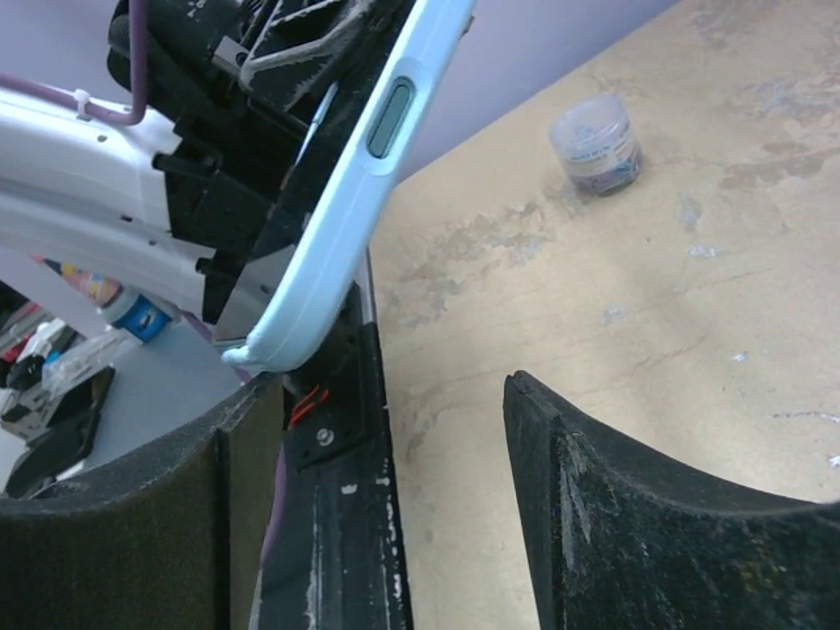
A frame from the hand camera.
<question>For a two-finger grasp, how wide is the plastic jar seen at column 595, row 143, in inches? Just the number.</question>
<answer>2.2</answer>
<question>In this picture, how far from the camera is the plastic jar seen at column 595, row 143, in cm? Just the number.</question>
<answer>42.0</answer>
